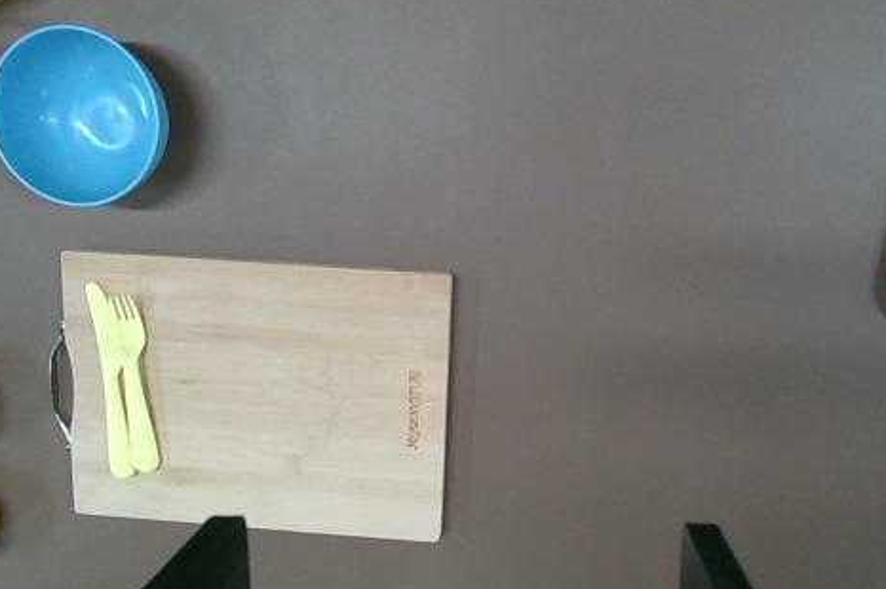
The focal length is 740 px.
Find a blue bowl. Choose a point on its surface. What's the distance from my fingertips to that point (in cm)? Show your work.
Where the fingertips would meet: pixel (465, 563), depth ≈ 16.4 cm
Blue bowl: pixel (77, 111), depth ≈ 58.8 cm
Ahead = object depth - fingertip depth = 58.8 - 16.4 = 42.4 cm
Right of the fingertips ≈ -33.9 cm
Down from the fingertips ≈ -20.3 cm
Total distance = √(ahead² + right² + down²) = √(42.4² + (-33.9)² + (-20.3)²) = 58.0 cm
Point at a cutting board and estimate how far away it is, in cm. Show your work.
Location: (297, 377)
Edges: (72, 384), (446, 408)
Span in pixels = √((446 - 72)² + (408 - 384)²) = 375 px
Physical span ≈ 32.7 cm
Depth = focal length · physical span / span in pixels = 740 · 32.7 / 375 = 64.5 cm
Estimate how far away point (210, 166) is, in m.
0.61
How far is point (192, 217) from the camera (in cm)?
61.9
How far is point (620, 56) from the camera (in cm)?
58.7
